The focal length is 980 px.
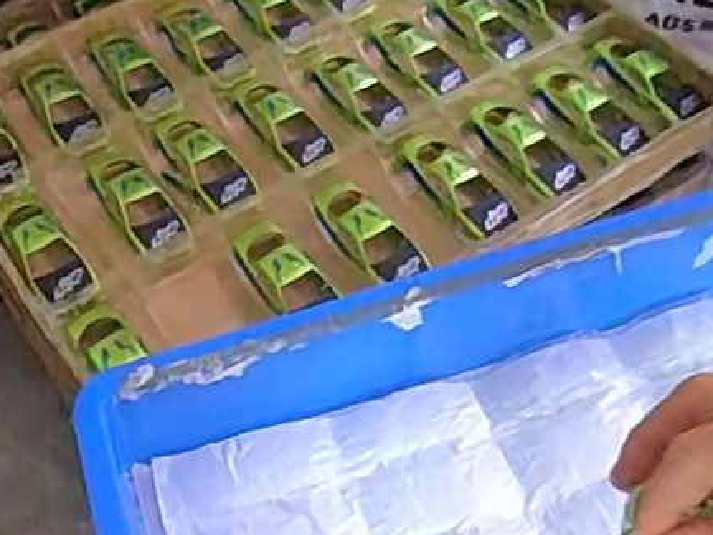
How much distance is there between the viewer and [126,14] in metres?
0.98

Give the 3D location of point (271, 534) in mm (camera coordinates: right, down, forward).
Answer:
(-42, 129, 481)

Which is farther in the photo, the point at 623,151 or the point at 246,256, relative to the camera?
the point at 623,151

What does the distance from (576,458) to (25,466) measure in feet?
2.41

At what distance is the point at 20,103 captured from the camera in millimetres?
915

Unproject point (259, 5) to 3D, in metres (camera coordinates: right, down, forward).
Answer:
(-0.099, -0.268, 0.992)

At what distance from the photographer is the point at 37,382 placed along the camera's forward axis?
1106mm

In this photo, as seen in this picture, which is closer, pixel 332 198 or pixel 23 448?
pixel 332 198

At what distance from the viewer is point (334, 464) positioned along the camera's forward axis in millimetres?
506

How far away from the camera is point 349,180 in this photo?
0.86 meters

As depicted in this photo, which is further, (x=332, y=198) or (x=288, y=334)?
(x=332, y=198)

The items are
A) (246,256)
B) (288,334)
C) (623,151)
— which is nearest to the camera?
(288,334)

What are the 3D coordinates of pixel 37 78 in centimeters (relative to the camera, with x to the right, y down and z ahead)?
(-31.3, -18.5, 93.4)

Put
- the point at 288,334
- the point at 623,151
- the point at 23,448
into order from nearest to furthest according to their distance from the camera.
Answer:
the point at 288,334 < the point at 623,151 < the point at 23,448

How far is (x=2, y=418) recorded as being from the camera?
1.08m

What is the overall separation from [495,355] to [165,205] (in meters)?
0.39

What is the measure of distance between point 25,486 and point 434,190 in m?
0.56

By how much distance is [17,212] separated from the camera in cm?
83.4

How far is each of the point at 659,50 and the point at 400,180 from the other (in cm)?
30.4

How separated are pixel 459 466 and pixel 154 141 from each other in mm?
511

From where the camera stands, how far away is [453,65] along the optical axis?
94.9 centimetres

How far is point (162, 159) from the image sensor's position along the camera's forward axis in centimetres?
90.4

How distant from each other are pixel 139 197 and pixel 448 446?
1.410 ft
